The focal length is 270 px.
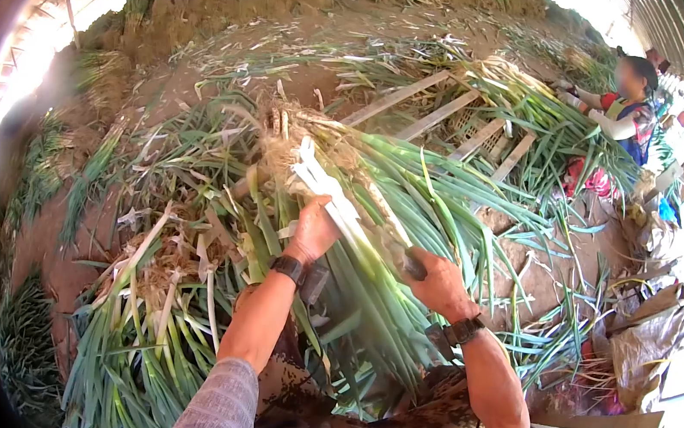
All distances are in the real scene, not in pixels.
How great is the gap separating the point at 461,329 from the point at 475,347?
1.47 inches

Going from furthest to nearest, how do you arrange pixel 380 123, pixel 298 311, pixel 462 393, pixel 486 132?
1. pixel 380 123
2. pixel 486 132
3. pixel 298 311
4. pixel 462 393

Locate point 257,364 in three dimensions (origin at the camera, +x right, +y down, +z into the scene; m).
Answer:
(-0.135, 0.227, 0.342)

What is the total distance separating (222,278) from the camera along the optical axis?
0.922 meters

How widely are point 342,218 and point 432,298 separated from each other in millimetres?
229

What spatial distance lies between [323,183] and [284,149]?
98mm

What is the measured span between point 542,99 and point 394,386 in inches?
54.79

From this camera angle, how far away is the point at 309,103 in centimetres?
141.1

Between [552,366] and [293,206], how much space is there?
1188 millimetres

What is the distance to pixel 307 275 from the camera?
1.518 ft

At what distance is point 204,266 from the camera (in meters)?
0.842

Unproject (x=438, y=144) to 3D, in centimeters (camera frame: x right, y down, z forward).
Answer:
(49.5, -36.4, 127.6)

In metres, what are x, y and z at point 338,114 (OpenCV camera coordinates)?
(-0.028, -0.530, 1.341)

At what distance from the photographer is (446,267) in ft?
1.368

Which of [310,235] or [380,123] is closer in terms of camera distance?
[310,235]

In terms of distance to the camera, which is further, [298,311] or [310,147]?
[298,311]

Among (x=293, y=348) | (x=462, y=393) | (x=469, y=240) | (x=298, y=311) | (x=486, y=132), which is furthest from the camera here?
(x=486, y=132)

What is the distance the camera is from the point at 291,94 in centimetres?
143.9

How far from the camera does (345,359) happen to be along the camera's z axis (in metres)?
0.556

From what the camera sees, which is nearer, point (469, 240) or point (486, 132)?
point (469, 240)

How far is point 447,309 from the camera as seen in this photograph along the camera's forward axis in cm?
37.8

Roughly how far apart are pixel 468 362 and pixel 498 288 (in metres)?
0.736

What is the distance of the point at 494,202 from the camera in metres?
0.744
